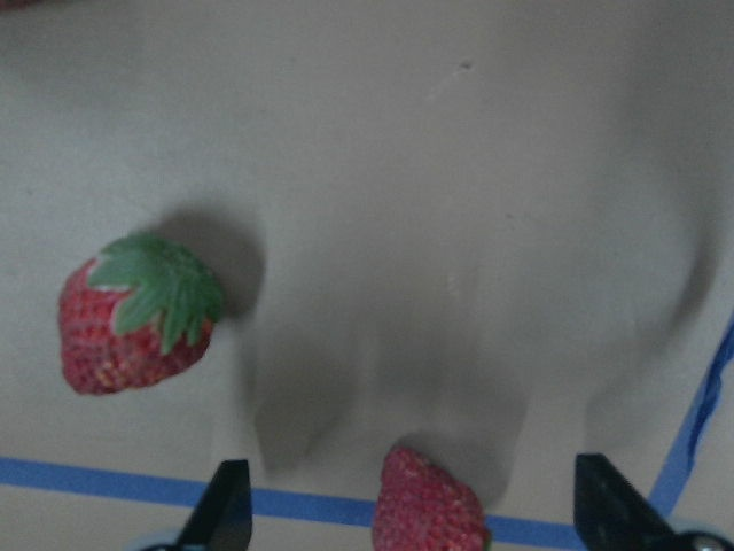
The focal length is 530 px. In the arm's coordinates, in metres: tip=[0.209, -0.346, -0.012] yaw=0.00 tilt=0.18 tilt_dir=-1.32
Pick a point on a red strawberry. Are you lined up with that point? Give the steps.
Red strawberry: at (141, 307)
Spot straight below the gripper: (409, 469)
Gap right in the image ≈ -0.057 m
Gap up in the image ≈ 0.066 m
Image right, in the arm's axes = (cos(yaw), sin(yaw)) = (cos(0.00), sin(0.00)) = (1.000, 0.000)
Image up, in the arm's axes = (-sin(yaw), cos(yaw)) = (0.000, 1.000)
Move = gap right * image right + gap up * image up = -0.057 * (1.000, 0.000) + 0.066 * (0.000, 1.000) = (-0.057, 0.066) m
Target = tip + move = (0.209, -0.346) + (-0.057, 0.066) = (0.152, -0.280) m
Distance to move = sqrt((-0.057)^2 + 0.066^2) = 0.087 m
Lined up (within 0.02 m)? 0.087 >= 0.02, so no
